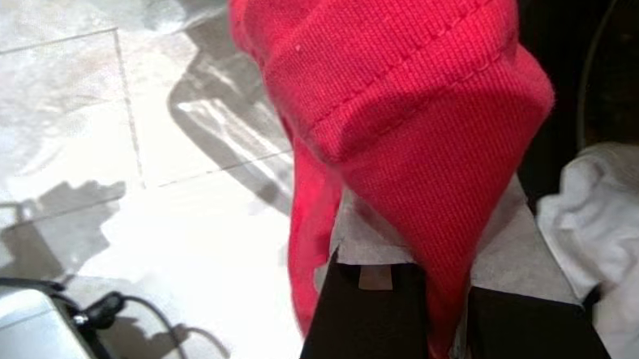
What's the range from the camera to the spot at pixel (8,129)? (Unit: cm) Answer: Roughly 95.6 cm from the viewpoint.
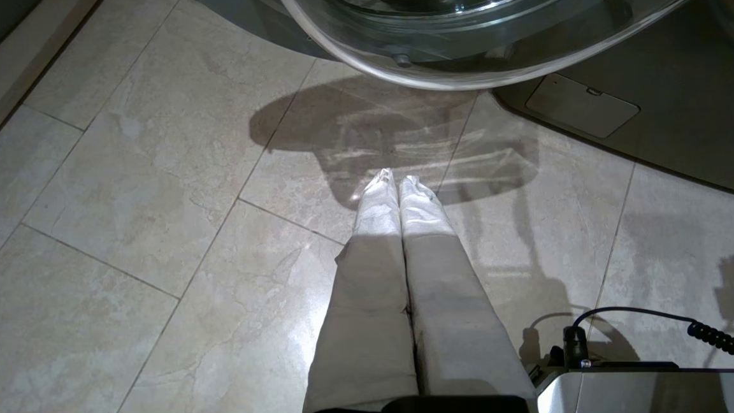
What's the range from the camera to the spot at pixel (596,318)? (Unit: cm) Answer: Roughly 72.9 cm from the viewpoint.
